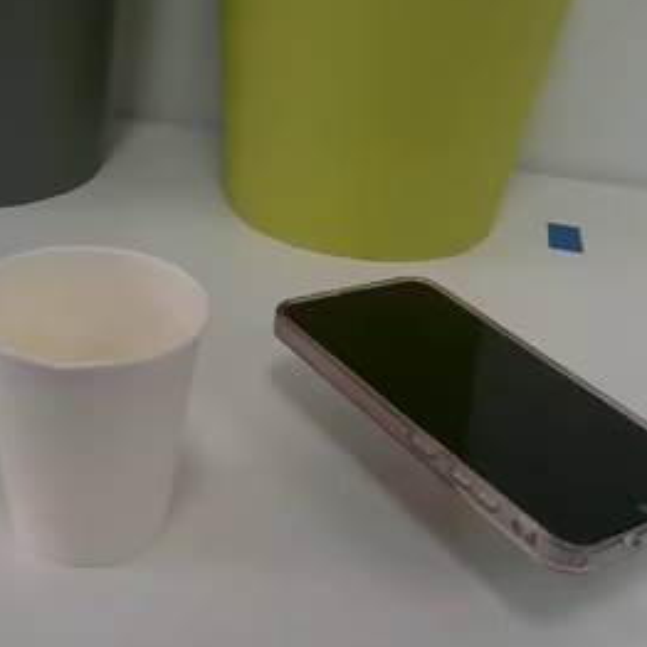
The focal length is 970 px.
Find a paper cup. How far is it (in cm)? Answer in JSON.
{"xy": [85, 398], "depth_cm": 26.0}
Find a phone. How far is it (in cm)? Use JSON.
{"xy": [495, 413], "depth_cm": 33.2}
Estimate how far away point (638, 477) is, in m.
0.31
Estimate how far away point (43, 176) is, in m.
0.54
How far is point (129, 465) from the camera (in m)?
0.29
